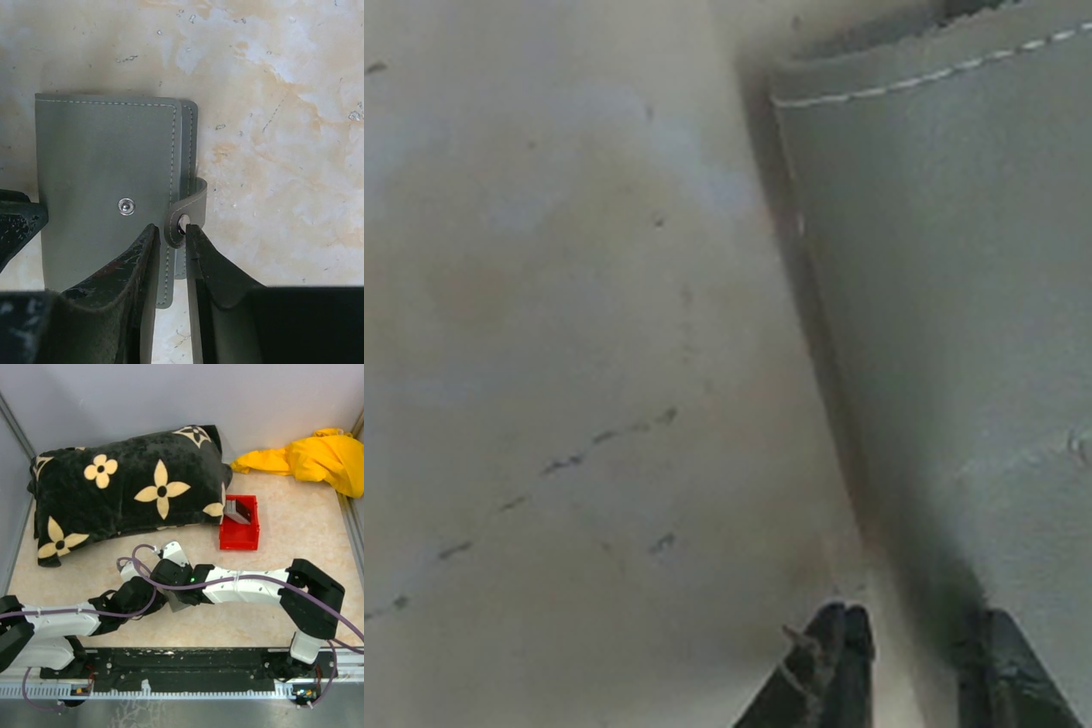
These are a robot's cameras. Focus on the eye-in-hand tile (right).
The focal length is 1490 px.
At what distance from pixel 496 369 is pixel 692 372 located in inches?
0.74

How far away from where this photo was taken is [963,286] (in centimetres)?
13.5

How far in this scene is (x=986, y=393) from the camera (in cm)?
13.8

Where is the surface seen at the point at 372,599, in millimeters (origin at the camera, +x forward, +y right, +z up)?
(128, -29, -20)

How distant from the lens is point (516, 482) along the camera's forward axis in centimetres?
13.3

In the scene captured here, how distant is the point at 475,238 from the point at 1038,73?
0.168ft

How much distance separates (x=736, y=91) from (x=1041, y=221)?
0.100ft

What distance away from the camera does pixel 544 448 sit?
0.439 feet

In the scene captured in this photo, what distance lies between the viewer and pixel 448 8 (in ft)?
0.41

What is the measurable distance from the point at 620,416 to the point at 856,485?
0.092ft

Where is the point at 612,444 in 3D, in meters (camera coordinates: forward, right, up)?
(0.137, -0.010, -0.007)

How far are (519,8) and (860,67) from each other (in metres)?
0.03

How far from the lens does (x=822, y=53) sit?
14.2cm

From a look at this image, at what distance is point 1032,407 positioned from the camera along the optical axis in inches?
5.50

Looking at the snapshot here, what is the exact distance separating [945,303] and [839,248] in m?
0.01

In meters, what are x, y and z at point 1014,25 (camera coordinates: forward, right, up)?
(0.131, 0.026, 0.030)

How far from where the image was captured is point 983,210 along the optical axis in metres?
0.13

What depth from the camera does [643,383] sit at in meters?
0.14
